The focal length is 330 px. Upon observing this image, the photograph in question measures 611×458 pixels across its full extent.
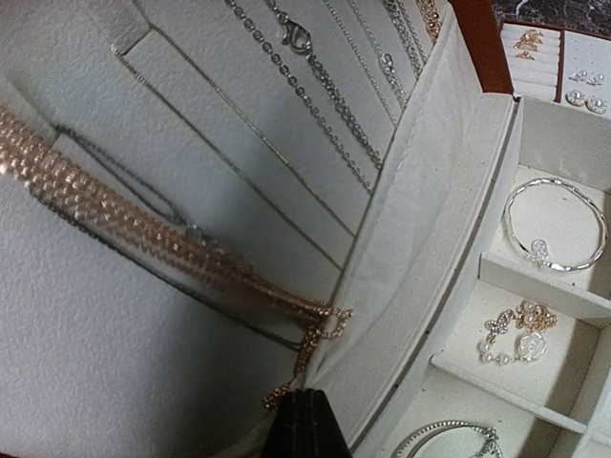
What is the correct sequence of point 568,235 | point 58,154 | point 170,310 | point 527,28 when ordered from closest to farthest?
point 58,154 < point 170,310 < point 568,235 < point 527,28

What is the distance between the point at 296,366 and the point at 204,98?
0.278ft

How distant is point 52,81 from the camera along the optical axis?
49 millimetres

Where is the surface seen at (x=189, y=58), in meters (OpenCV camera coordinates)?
(-0.024, -0.039, 0.065)

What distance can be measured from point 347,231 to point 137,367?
0.077 metres

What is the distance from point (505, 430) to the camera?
0.118 m

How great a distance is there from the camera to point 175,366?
0.077 metres

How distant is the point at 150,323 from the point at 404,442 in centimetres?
14.4

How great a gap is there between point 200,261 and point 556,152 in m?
0.193

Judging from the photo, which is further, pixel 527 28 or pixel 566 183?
pixel 527 28

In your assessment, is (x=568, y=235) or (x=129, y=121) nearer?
(x=129, y=121)

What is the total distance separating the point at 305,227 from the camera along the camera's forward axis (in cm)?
9.7

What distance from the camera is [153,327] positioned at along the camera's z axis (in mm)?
72

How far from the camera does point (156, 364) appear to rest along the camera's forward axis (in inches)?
2.91

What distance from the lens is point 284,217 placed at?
91 millimetres

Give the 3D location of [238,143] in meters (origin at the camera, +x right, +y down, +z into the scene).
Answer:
(-0.014, -0.021, 0.078)

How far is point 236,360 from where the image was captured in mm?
88
